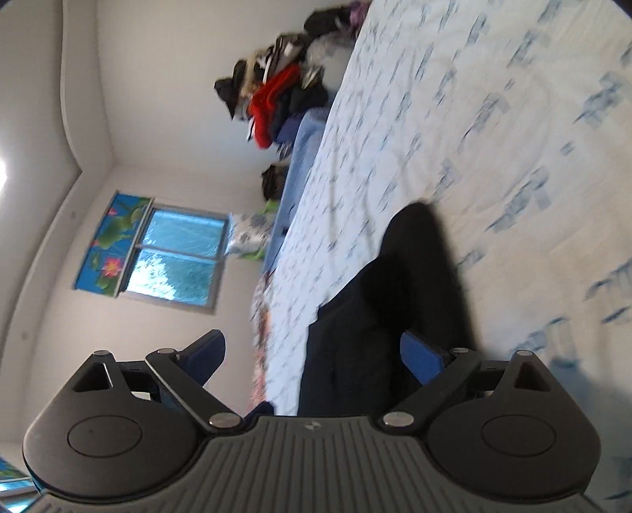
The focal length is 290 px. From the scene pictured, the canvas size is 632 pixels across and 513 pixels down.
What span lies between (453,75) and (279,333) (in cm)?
76.5

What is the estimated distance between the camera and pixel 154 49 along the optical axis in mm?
1852

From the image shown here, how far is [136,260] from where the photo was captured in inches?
102.95

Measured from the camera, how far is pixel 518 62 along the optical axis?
0.106 meters

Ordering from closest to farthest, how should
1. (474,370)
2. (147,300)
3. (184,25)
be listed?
(474,370)
(184,25)
(147,300)

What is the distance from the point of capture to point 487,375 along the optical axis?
0.082 meters

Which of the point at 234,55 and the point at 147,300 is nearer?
the point at 234,55

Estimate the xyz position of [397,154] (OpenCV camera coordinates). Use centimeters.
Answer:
(8.1, -10.7, 26.6)

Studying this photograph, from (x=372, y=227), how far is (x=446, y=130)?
5.55 inches

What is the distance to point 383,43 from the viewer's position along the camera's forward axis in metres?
0.329

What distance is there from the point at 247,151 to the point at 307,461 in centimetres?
318.5

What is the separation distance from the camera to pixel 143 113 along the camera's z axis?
2.453 metres

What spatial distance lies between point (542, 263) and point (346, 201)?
0.335 meters

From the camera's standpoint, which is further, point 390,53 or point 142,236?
point 142,236

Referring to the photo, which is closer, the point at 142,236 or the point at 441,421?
the point at 441,421

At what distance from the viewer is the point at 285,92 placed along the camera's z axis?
5.805ft

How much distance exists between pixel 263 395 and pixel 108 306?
2010 mm

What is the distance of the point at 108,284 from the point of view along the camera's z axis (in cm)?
238.7

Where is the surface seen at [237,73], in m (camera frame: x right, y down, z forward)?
(-0.604, -1.504, 1.928)

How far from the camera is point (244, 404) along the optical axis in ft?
7.375

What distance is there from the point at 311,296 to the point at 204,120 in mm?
2747

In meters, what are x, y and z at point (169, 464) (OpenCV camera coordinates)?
(-0.025, 0.035, 0.039)

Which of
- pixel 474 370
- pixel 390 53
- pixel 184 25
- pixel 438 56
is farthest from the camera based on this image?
pixel 184 25
